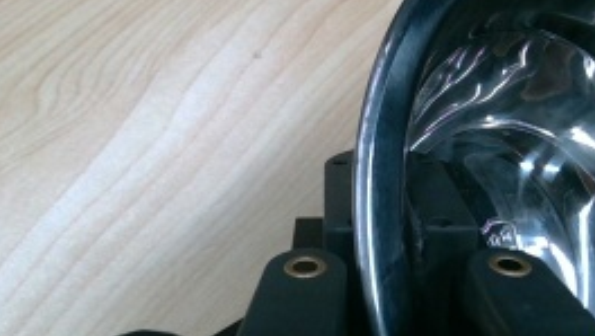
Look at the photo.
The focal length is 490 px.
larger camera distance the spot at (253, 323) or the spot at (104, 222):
The spot at (104, 222)
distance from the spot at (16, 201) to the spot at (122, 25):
9.2 centimetres
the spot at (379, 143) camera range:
8.6 centimetres
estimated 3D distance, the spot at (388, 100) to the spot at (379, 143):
0.9 centimetres
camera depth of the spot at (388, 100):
8.9 centimetres
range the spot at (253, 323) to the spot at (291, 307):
0.6 centimetres
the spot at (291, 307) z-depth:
6.9 centimetres
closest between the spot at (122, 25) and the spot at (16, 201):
The spot at (16, 201)
